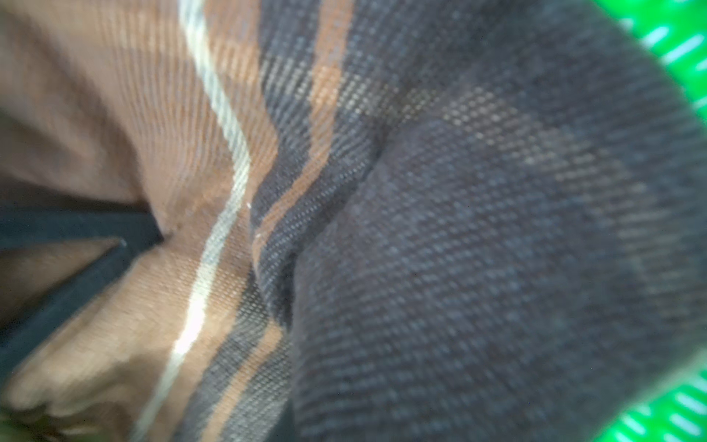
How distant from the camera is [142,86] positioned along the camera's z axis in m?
0.06

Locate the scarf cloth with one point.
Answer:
(458, 229)

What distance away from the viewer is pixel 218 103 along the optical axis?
61 mm

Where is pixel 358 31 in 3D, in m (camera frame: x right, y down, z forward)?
(0.002, -0.036, 0.050)

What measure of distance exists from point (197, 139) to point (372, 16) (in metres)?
0.05

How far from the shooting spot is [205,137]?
0.221ft

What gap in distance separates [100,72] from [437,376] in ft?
0.33

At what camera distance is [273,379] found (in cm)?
11.0

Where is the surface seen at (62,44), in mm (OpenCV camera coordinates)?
(-68, -38, 59)

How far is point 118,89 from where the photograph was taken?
6.3 cm

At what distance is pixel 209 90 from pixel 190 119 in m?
0.01

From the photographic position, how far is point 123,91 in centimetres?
6.3

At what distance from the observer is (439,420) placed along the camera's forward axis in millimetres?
46

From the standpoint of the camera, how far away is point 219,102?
0.06m
